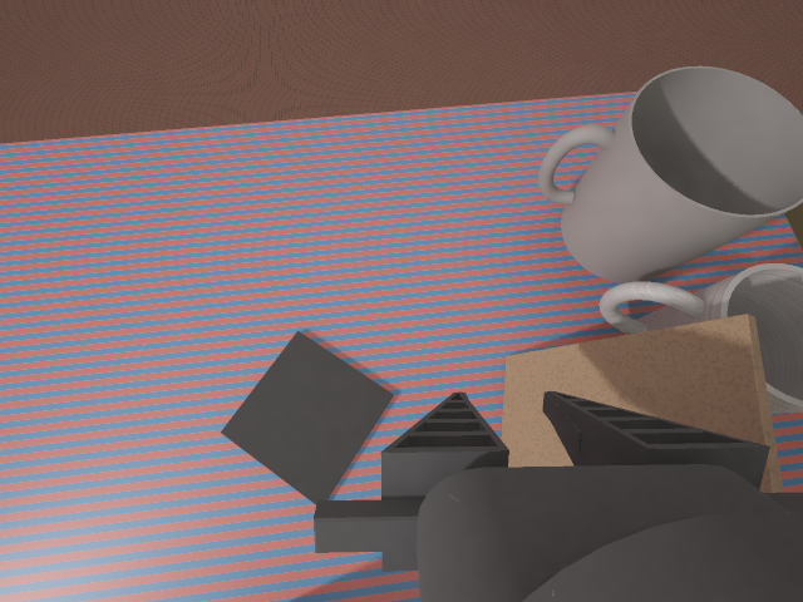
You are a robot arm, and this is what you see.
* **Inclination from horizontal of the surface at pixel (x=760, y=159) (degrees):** 88
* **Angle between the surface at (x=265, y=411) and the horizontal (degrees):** 0
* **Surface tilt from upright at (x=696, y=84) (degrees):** 1
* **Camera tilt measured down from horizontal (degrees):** 71
